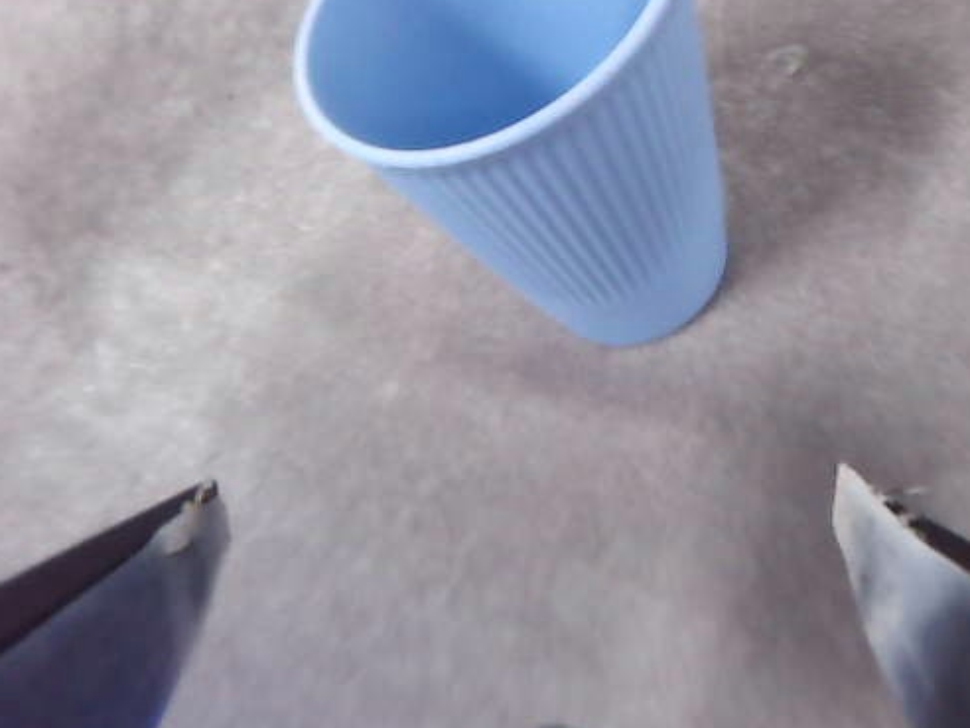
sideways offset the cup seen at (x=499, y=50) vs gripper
Left 1.0 cm.

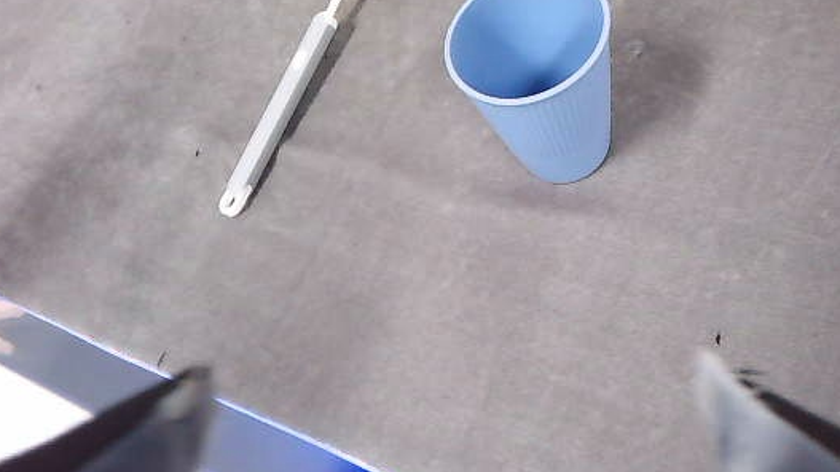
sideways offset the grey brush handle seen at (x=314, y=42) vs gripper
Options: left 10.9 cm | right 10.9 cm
left 10.9 cm

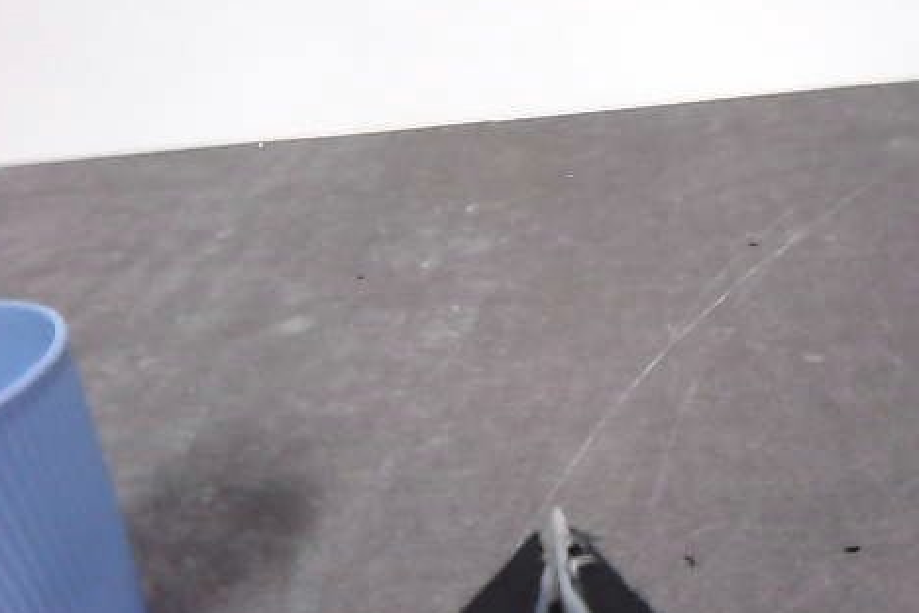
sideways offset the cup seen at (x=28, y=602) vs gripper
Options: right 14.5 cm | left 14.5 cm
left 14.5 cm

